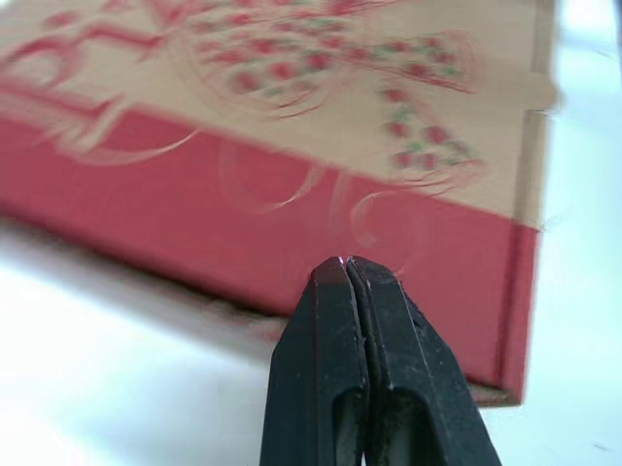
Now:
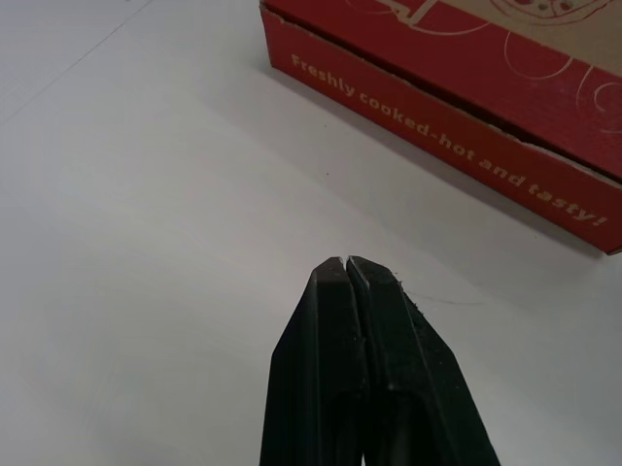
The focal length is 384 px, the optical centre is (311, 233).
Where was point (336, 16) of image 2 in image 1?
out of view
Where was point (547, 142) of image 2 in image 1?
hidden
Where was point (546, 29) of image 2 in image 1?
[279, 125]
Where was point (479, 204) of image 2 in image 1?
hidden
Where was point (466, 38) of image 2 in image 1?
[166, 159]
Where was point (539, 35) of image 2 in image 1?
[271, 135]
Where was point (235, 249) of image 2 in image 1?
out of view
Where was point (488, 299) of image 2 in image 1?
out of view
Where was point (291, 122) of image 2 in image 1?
out of view
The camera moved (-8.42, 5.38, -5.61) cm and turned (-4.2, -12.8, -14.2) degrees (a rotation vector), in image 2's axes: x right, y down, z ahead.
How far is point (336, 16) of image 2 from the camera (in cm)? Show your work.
Same point in image 1: out of view, so can't triangulate
Depth ≈ 19.6 cm
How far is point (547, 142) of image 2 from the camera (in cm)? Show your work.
Same point in image 1: hidden, so can't triangulate
Depth ≈ 15.8 cm
